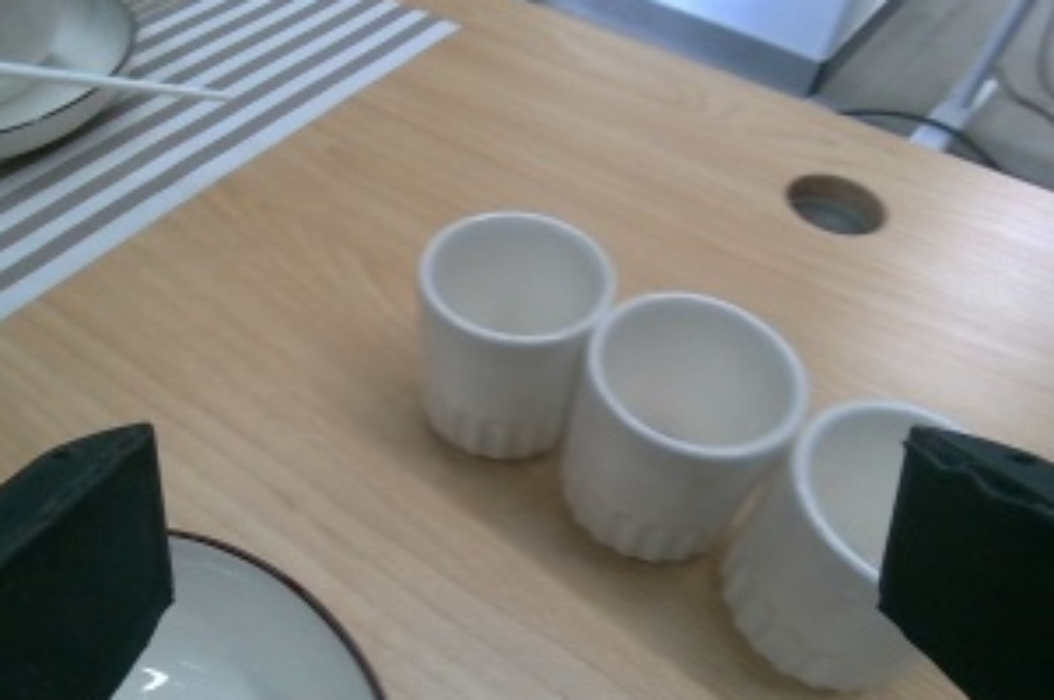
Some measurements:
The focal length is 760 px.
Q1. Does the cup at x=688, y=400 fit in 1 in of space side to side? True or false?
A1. False

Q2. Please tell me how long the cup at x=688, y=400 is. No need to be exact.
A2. About 3 in

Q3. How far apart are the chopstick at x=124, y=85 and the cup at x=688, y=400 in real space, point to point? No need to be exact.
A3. About 12 in

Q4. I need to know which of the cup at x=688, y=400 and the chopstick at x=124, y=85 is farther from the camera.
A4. The chopstick

